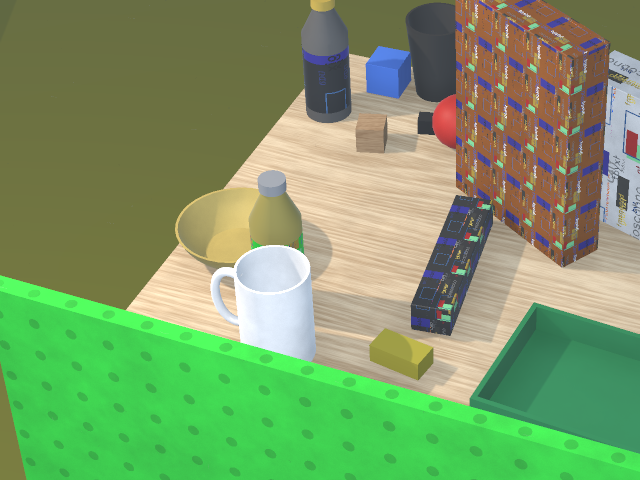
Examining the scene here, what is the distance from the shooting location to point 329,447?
163.7 cm

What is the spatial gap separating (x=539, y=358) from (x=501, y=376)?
5.5 cm

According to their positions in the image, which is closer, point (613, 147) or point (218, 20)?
point (613, 147)

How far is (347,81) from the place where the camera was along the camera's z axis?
2.222 m

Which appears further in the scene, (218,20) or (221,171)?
(218,20)

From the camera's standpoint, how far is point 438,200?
2108 mm

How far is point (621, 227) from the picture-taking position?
2.041 m

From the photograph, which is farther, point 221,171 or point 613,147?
point 221,171

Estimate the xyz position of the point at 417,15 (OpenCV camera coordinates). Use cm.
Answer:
(12.4, -28.5, 224.8)

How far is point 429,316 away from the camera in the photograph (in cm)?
191.1

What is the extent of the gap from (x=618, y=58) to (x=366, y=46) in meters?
1.978

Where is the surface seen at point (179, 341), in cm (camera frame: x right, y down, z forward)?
(-13.0, 9.4, 163.8)

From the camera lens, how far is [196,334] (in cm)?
164.5

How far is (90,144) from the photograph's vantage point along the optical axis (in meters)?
3.696

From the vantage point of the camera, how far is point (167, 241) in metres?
3.431

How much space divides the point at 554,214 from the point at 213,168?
171.3 cm

